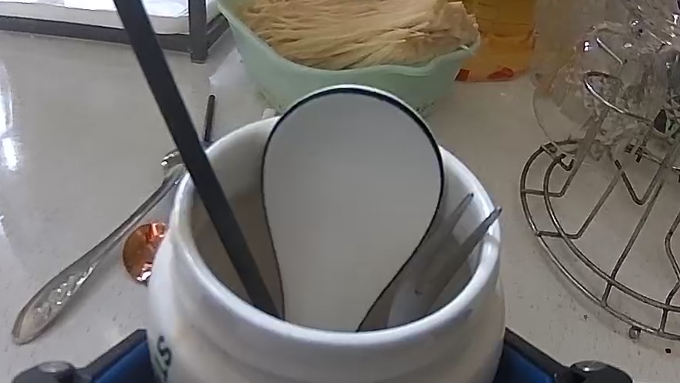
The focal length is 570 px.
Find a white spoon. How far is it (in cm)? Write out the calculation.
Pixel: (348, 195)
Opposite edges: (265, 213), (443, 203)
Size in the image = √((443 - 265)² + (213 - 203)²) = 178 px
Physical size ≈ 3.8 cm
Depth = focal length · physical size / size in the image = 570 · 3.8 / 178 = 12.2 cm
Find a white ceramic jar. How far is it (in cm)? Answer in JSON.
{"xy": [325, 372], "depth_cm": 8.6}
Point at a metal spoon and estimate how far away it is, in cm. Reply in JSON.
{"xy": [85, 265], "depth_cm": 25.2}
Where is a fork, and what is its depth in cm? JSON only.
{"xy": [431, 256], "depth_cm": 12.0}
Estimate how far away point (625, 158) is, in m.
0.334
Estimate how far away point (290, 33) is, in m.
0.324
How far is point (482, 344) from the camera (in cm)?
10.0
